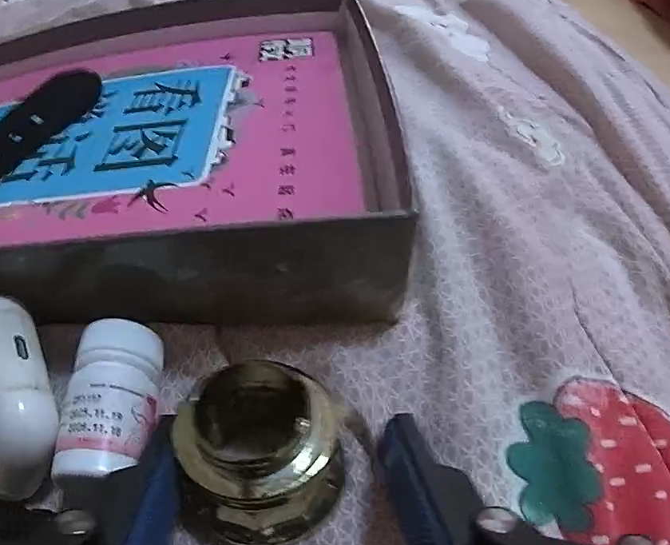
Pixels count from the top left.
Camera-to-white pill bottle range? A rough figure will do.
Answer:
11 centimeters
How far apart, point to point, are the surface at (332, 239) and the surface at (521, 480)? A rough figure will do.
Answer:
8 centimeters
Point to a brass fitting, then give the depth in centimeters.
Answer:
(258, 461), 10 centimeters
